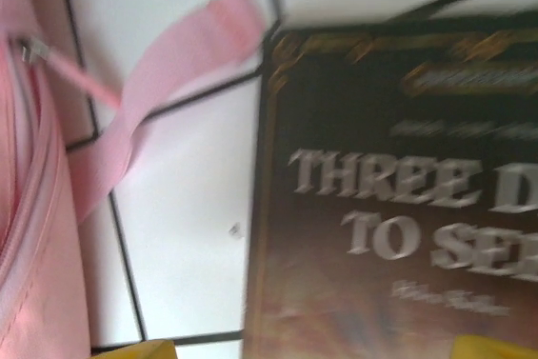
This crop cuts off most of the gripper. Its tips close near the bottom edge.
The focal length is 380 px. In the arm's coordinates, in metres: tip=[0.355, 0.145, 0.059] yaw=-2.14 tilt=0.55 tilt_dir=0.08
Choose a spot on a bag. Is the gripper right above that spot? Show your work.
Bag: at (48, 192)
Going straight down, the gripper lands at: (351, 314)
Gap right in the image ≈ -0.115 m
Gap up in the image ≈ 0.044 m
Image right, in the arm's axes = (cos(yaw), sin(yaw)) = (cos(-2.14), sin(-2.14)) = (-0.539, -0.842)
Image up, in the arm's axes = (-sin(yaw), cos(yaw)) = (0.842, -0.539)
Move = gap right × image right + gap up × image up = -0.115 × (-0.539, -0.842) + 0.044 × (0.842, -0.539) = (0.099, 0.073) m
Target = tip + move = (0.355, 0.145) + (0.099, 0.073) = (0.454, 0.218) m
Length of the move = √(0.099² + 0.073²) = 0.123 m
Lined up (within 0.02 m)? 0.123 ≥ 0.02, so no
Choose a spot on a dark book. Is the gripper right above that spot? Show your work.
Dark book: at (432, 190)
Going straight down, the gripper lands at: (351, 314)
Gap right in the image ≈ 0.027 m
Gap up in the image ≈ 0.041 m
Image right, in the arm's axes = (cos(yaw), sin(yaw)) = (cos(-2.14), sin(-2.14)) = (-0.539, -0.842)
Image up, in the arm's axes = (-sin(yaw), cos(yaw)) = (0.842, -0.539)
Move = gap right × image right + gap up × image up = 0.027 × (-0.539, -0.842) + 0.041 × (0.842, -0.539) = (0.020, -0.045) m
Target = tip + move = (0.355, 0.145) + (0.020, -0.045) = (0.375, 0.100) m
Length of the move = √(0.020² + (-0.045)²) = 0.049 m
Lined up (within 0.02 m)? 0.049 ≥ 0.02, so no
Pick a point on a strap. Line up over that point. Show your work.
Strap: at (219, 35)
Going straight down, the gripper lands at: (351, 314)
Gap right in the image ≈ -0.052 m
Gap up in the image ≈ 0.106 m
Image right, in the arm's axes = (cos(yaw), sin(yaw)) = (cos(-2.14), sin(-2.14)) = (-0.539, -0.842)
Image up, in the arm's axes = (-sin(yaw), cos(yaw)) = (0.842, -0.539)
Move = gap right × image right + gap up × image up = -0.052 × (-0.539, -0.842) + 0.106 × (0.842, -0.539) = (0.117, -0.013) m
Target = tip + move = (0.355, 0.145) + (0.117, -0.013) = (0.472, 0.132) m
Length of the move = √(0.117² + (-0.013)²) = 0.118 m
Lined up before moving (within 0.02 m)? 0.118 ≥ 0.02, so no
